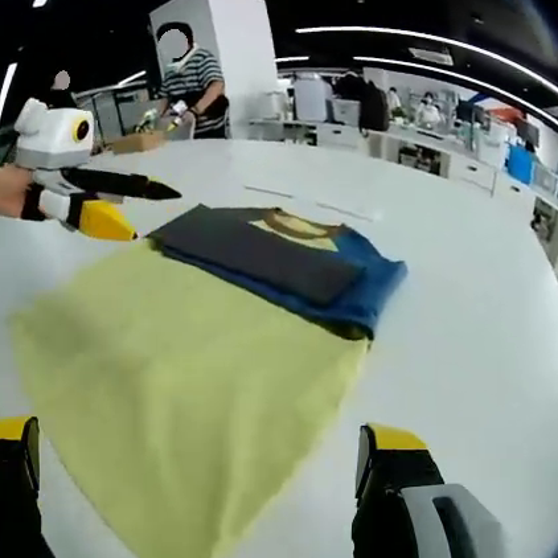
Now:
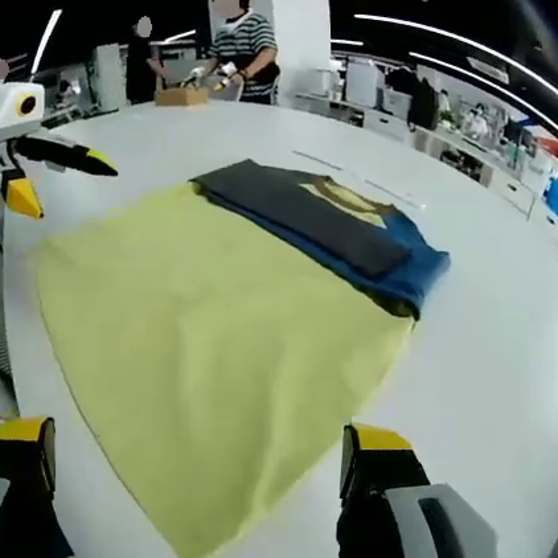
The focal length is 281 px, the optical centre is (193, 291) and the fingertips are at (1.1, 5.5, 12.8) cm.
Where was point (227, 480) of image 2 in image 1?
[196, 516]
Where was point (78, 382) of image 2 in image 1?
[59, 439]
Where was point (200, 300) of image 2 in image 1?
[160, 357]
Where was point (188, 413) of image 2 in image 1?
[156, 461]
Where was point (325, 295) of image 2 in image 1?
[278, 333]
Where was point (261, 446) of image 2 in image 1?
[223, 484]
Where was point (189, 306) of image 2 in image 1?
[151, 364]
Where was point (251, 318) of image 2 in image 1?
[208, 367]
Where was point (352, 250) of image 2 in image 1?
[302, 282]
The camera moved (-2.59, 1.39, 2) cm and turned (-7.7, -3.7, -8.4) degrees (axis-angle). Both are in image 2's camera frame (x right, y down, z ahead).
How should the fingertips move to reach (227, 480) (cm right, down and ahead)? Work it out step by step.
In image 1: (196, 516)
Lens distortion: too large to triangulate
Depth ≈ 12.9 cm
Right of the camera ≈ 1.9 cm
Down from the camera ≈ 10.4 cm
Offset = (right, down, depth) − fingertips = (1.9, 10.4, 12.9) − (1.1, 5.5, 12.8) = (0.8, 4.9, 0.1) cm
Would closing now pinch that exact spot? no
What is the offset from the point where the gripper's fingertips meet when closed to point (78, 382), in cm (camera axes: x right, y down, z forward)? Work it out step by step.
In image 1: (59, 439)
Lens distortion: too large to triangulate
Depth ≈ 18.4 cm
Right of the camera ≈ -8.4 cm
Down from the camera ≈ 6.6 cm
Offset = (right, down, depth) − fingertips = (-8.4, 6.6, 18.4) − (1.1, 5.5, 12.8) = (-9.5, 1.1, 5.6) cm
Would closing now pinch that exact spot? no
